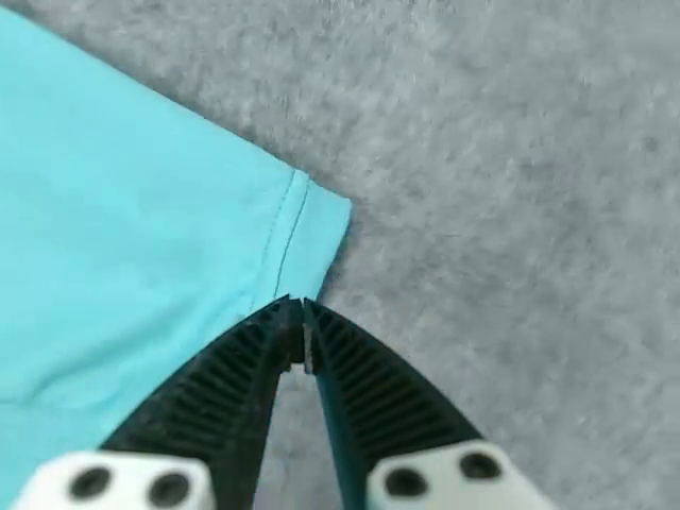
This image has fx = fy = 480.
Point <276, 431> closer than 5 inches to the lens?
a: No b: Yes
a
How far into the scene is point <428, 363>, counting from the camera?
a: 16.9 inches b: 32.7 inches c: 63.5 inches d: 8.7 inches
d
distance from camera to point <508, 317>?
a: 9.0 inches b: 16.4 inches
a
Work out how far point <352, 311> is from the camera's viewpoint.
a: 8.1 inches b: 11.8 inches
a
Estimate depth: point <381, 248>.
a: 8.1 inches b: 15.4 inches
a
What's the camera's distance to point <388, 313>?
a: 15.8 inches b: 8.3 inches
b
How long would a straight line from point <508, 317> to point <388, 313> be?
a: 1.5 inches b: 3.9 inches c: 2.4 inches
c
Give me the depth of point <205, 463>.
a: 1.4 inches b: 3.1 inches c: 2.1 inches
b
